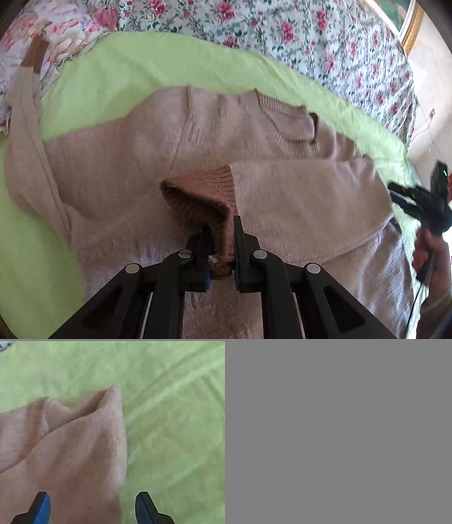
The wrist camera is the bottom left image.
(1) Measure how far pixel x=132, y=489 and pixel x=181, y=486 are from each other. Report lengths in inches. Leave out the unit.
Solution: 1.5
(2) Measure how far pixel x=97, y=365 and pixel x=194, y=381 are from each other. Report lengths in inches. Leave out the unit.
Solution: 4.5
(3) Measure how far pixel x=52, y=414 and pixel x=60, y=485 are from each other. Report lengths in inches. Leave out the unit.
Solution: 3.4
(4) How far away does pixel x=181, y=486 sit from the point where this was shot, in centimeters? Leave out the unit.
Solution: 13.7
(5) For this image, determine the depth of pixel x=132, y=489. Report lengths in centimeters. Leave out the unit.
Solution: 15.5
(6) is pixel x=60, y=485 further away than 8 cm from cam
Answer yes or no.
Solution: Yes
